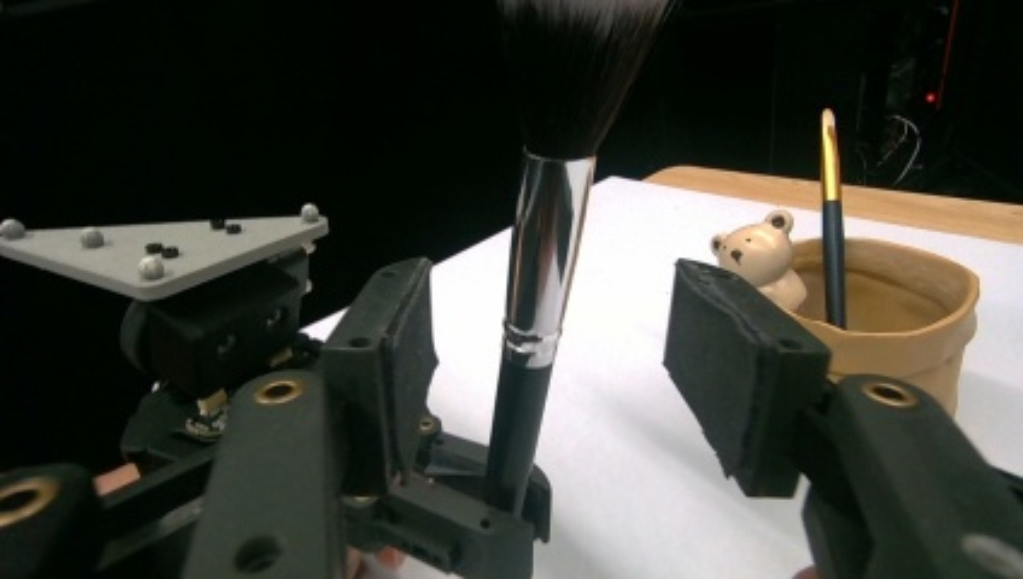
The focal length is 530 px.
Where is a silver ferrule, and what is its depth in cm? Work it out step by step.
Location: (556, 177)
Endpoints: (511, 254), (573, 264)
Span in pixels = sqrt((573 - 511)**2 + (264 - 254)**2) = 63 px
Real span ~ 1.2 cm
Depth = focal length * real span / span in pixels = 530 * 1.2 / 63 = 10.1 cm
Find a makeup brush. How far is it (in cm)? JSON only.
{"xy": [577, 42], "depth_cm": 7.6}
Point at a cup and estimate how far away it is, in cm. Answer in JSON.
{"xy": [903, 338], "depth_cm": 16.9}
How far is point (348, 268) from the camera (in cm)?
108.4
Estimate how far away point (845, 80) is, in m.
1.261
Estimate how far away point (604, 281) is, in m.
0.399
